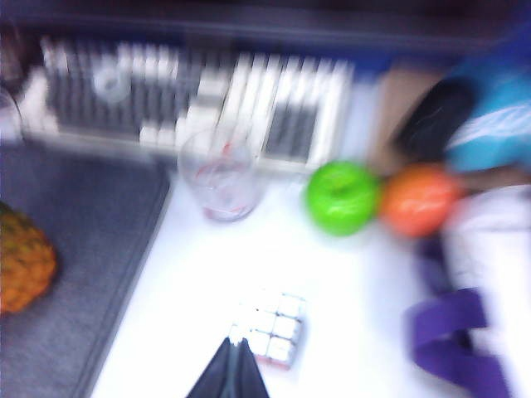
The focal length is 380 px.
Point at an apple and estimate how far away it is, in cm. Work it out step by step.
Pixel: (343, 191)
Opposite edges: (315, 222), (367, 171)
Apparent size = √((367 - 315)² + (222 - 171)²) = 73 px
Actual size ≈ 7.7 cm
Distance from the camera = focal length × actual size / apparent size = 380 × 7.7 / 73 = 40.1 cm
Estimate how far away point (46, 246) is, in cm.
39.6
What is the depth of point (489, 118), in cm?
40.8
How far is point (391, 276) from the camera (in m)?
0.411
